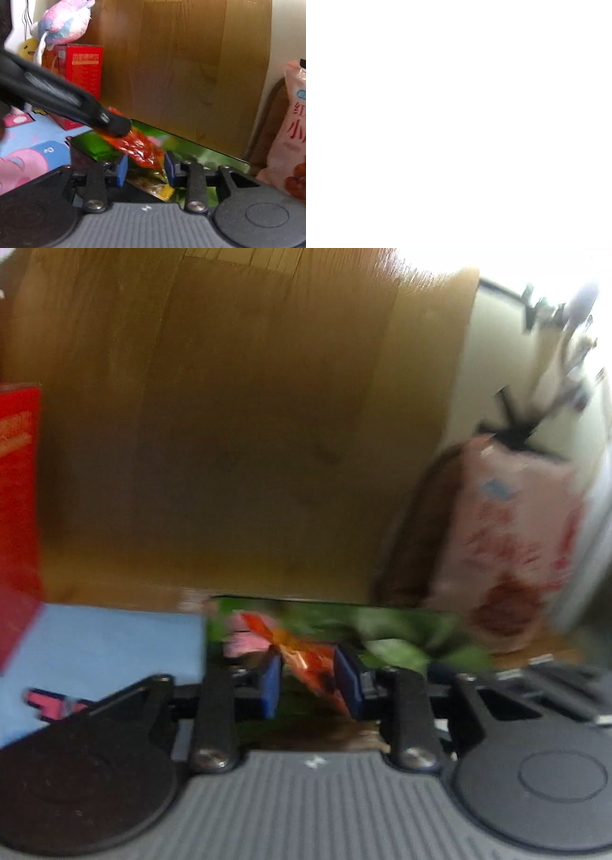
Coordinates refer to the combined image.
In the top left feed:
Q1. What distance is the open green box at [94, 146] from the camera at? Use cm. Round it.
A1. approx. 18 centimetres

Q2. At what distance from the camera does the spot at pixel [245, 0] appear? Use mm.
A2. approx. 218 millimetres

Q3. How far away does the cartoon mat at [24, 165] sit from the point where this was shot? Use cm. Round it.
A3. approx. 23 centimetres

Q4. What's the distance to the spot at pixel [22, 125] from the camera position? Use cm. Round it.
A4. approx. 34 centimetres

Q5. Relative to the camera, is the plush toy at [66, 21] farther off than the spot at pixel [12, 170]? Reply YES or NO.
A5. YES

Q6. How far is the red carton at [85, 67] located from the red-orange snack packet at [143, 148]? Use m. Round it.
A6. approx. 0.29 metres

